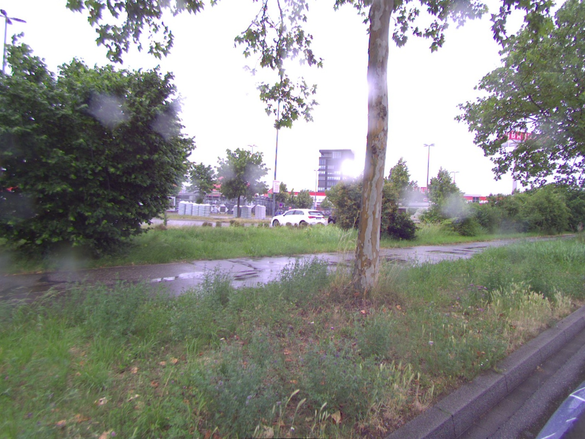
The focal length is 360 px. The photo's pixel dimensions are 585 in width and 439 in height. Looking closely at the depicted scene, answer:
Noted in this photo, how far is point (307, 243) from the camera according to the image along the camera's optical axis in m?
14.5

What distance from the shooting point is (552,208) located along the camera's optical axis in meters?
30.7

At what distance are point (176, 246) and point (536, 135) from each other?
15.9 m

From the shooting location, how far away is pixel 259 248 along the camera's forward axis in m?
11.8

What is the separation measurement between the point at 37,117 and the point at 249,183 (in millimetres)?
30509

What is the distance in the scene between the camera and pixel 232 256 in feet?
35.7

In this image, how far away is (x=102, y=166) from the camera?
8.30 meters

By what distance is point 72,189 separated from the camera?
7.60m

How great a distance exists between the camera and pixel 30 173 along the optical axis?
767 cm

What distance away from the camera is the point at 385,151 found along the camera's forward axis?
4964 millimetres

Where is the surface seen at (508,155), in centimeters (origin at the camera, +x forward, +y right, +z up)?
(1734, 1026, 295)

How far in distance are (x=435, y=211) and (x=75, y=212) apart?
2235 centimetres

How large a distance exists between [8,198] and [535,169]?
19751mm

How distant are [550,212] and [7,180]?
3633 cm

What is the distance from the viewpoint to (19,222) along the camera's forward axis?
7.60 m

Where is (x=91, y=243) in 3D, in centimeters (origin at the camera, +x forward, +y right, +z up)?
(804, -447, -51)

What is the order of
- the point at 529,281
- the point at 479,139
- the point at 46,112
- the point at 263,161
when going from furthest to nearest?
the point at 263,161 → the point at 479,139 → the point at 46,112 → the point at 529,281

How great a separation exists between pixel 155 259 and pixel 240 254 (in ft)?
9.28

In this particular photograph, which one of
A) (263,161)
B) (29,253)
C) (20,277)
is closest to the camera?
(20,277)

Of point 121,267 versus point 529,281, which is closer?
point 529,281

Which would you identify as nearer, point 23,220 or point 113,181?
point 23,220

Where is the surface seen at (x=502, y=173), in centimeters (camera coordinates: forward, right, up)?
(1763, 1015, 213)

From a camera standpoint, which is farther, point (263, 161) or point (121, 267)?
point (263, 161)
